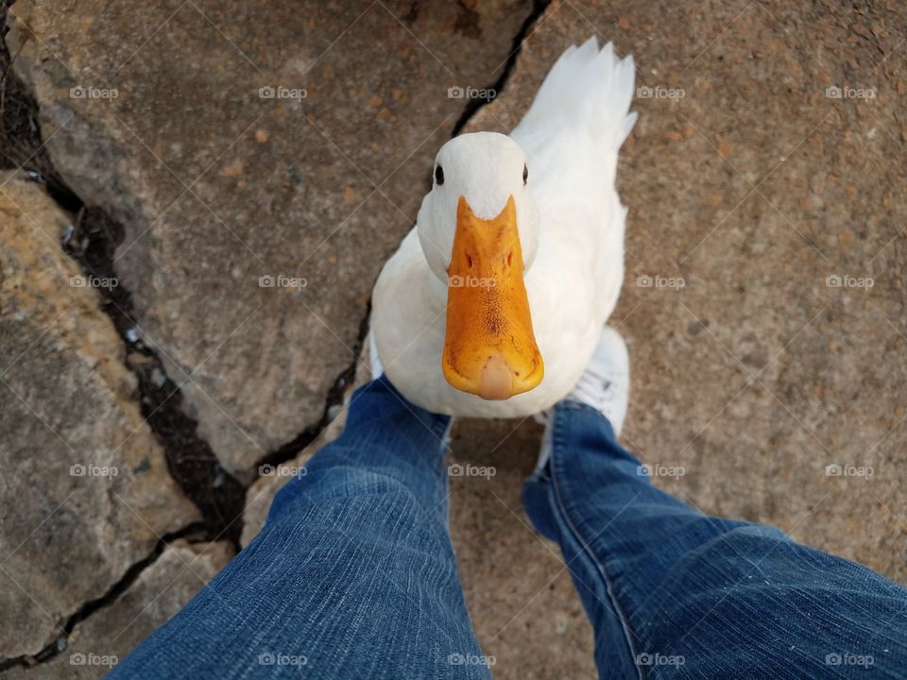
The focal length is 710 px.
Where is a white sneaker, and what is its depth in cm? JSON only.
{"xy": [600, 386], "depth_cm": 70.2}
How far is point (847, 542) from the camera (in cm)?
69.1
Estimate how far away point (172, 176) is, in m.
0.714
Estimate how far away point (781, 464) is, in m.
0.708
